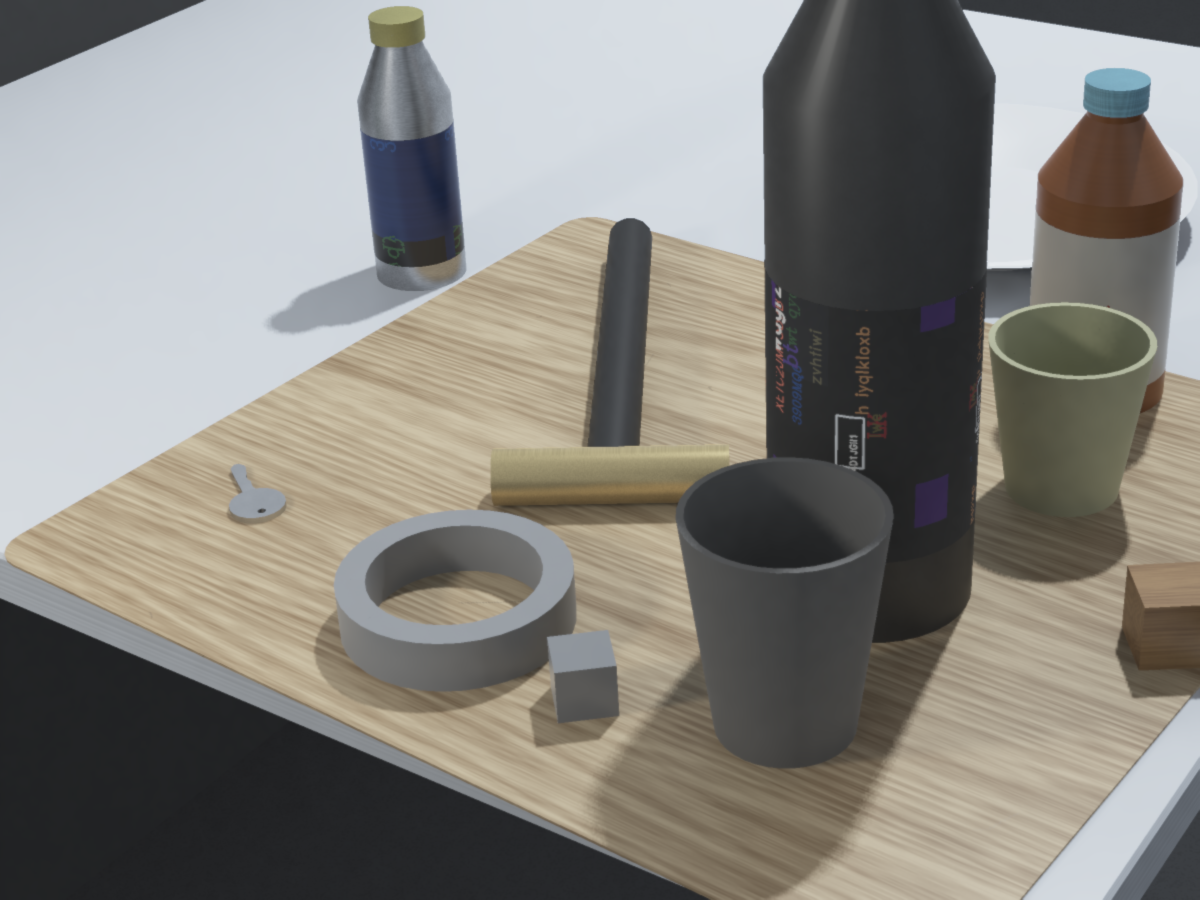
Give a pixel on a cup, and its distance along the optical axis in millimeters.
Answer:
(790, 619), 770 millimeters

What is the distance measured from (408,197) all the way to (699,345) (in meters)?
0.185

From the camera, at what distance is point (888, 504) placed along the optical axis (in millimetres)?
792

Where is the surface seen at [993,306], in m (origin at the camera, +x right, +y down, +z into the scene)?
(0.213, -0.078, 1.147)

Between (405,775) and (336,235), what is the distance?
0.777m

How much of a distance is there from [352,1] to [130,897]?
772mm

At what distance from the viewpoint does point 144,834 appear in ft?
6.119

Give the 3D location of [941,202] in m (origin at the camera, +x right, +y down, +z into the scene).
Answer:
(0.127, -0.092, 0.788)

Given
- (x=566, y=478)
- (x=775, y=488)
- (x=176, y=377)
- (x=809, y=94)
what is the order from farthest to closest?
1. (x=176, y=377)
2. (x=566, y=478)
3. (x=775, y=488)
4. (x=809, y=94)

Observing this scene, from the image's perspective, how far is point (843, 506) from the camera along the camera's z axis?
820 mm

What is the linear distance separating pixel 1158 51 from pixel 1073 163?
0.528 meters

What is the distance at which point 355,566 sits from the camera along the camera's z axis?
0.910 m

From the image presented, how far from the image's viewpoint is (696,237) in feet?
4.075

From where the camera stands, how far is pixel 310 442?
1.053 metres

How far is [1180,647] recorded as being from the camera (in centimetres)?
85.3

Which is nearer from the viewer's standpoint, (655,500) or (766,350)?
(766,350)

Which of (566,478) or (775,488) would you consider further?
(566,478)

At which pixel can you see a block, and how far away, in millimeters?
[583,676], 838 millimeters

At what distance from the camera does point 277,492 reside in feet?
3.304
